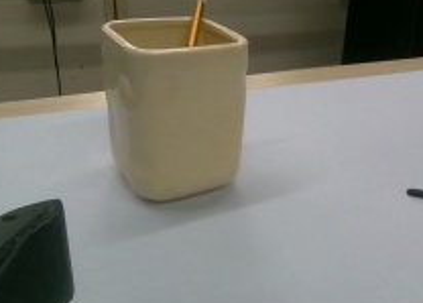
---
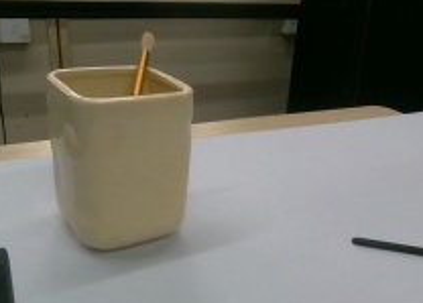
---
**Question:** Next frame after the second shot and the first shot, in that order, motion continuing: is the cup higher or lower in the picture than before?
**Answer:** higher

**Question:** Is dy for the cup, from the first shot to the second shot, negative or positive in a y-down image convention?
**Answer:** positive

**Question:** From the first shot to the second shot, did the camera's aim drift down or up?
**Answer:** up

